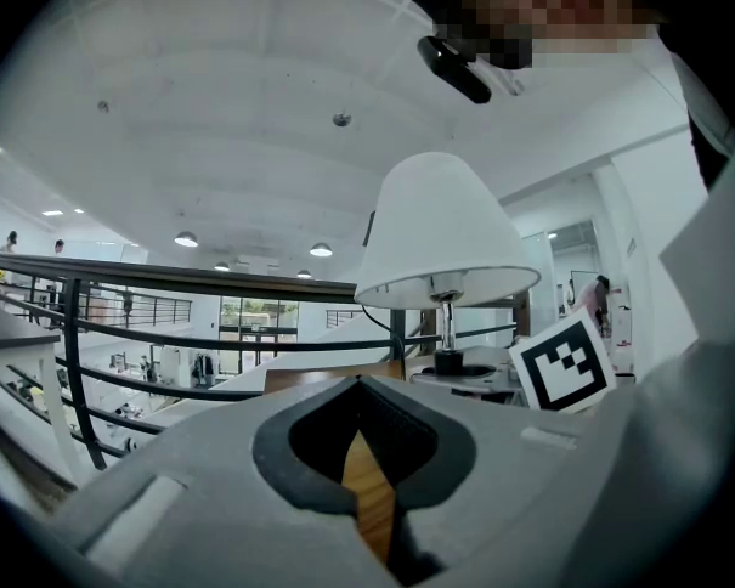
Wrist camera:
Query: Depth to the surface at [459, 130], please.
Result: about 209.9 centimeters
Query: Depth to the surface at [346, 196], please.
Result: about 394.7 centimeters
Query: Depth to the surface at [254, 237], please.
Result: about 511.2 centimeters
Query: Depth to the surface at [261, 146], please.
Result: about 238.7 centimeters
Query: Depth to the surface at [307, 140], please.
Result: about 244.9 centimeters
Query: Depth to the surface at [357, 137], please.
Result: about 249.0 centimeters
